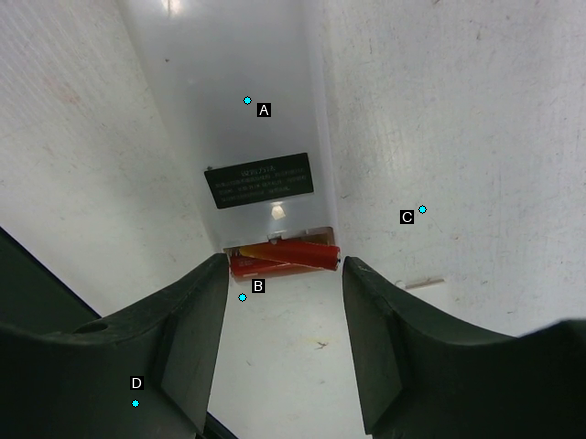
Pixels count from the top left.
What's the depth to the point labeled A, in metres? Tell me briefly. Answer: I'd estimate 0.111 m.
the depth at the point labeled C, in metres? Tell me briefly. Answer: It's about 0.164 m away.
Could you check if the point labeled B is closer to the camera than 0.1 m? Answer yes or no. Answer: no
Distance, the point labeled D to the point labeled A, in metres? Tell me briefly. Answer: That's roughly 0.086 m.
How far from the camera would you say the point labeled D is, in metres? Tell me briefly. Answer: Roughly 0.063 m.
